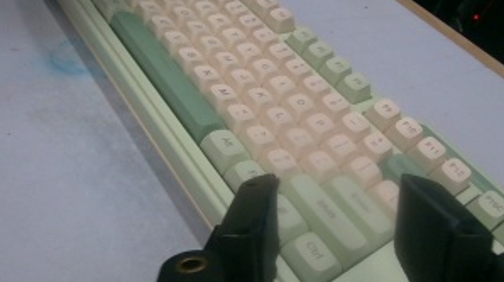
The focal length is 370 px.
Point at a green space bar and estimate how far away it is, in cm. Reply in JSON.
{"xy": [198, 117], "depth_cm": 18.8}
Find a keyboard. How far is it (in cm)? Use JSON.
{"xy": [251, 100], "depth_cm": 20.8}
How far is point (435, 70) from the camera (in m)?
0.378
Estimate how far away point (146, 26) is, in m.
0.234
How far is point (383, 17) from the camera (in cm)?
43.2
